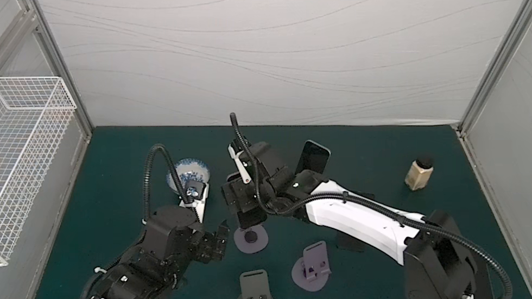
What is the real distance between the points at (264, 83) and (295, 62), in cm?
11.4
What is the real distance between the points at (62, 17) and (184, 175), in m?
0.497
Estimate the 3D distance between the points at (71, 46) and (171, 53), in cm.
26.1
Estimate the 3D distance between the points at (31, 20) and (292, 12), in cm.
62.5
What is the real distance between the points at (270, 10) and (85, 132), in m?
0.693
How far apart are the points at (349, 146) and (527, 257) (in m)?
0.555
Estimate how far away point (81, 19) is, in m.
0.983
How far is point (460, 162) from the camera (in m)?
1.188
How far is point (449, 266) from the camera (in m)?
0.551
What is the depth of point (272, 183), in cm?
69.6
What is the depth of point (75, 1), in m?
0.948
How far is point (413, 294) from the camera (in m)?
0.543
